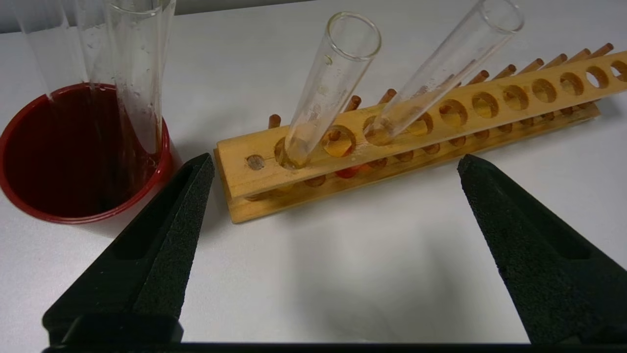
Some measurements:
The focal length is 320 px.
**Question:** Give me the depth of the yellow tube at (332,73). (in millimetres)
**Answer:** 106 millimetres

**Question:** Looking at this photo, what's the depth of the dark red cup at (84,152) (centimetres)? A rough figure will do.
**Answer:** 20 centimetres

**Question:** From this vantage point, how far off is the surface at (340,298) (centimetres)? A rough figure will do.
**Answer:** 25 centimetres

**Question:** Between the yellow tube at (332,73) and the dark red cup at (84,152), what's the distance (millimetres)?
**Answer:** 180 millimetres

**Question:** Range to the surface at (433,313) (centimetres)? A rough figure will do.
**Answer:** 26 centimetres

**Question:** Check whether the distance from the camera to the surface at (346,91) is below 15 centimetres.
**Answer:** yep

